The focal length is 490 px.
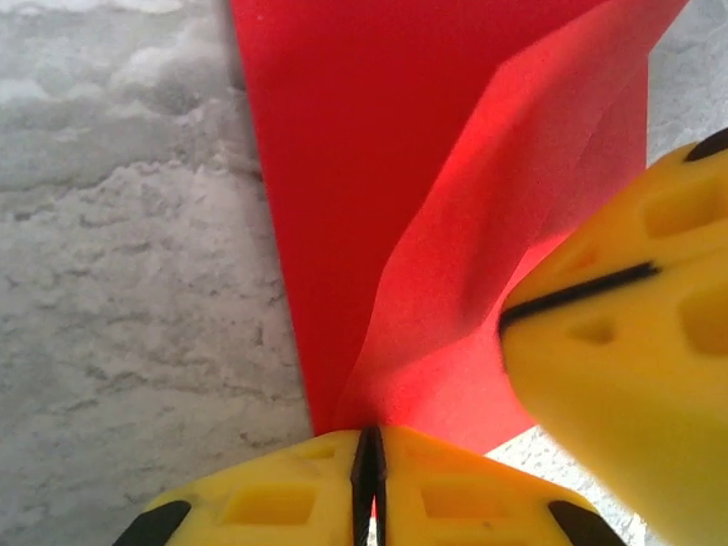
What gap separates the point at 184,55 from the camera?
0.07 m

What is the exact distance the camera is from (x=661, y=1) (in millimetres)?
106

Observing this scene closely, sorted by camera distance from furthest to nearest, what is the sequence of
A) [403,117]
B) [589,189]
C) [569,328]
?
[589,189] → [403,117] → [569,328]

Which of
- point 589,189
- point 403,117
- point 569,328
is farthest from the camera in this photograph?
point 589,189

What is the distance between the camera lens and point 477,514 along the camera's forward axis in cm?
6.8

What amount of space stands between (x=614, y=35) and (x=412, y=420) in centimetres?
9.1

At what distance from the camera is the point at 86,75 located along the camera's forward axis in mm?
60

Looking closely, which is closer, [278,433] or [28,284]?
[28,284]

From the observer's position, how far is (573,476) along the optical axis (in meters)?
0.13

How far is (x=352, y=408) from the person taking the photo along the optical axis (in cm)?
8.9

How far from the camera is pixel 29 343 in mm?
63

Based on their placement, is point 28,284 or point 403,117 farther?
point 403,117

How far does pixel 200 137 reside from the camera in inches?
2.69

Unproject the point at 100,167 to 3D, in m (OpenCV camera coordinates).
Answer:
(-0.034, -0.014, 0.063)

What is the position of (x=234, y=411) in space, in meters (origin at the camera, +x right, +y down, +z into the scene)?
(-0.021, 0.022, 0.079)

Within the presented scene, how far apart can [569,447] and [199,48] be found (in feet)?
0.24

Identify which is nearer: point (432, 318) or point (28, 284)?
point (28, 284)

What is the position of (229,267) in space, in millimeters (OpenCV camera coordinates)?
(-20, -1, 74)

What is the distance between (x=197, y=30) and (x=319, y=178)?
26 millimetres

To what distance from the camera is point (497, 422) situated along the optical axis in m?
0.11

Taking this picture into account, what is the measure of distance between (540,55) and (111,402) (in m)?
0.10

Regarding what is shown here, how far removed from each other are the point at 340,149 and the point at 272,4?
0.89 inches
